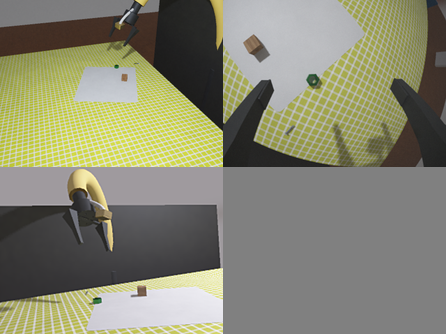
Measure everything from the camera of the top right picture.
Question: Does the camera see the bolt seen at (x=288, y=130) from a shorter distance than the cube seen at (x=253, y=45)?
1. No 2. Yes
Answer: 1

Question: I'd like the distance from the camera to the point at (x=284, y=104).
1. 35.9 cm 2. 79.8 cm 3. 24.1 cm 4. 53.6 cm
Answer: 3

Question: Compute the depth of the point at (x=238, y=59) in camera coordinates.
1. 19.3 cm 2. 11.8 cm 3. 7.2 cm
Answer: 1

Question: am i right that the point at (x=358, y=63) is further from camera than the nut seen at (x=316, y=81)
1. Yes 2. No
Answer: 1

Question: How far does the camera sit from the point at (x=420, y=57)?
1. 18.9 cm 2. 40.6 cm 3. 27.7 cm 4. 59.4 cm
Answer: 2

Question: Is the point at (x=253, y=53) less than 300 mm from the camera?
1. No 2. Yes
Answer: 2

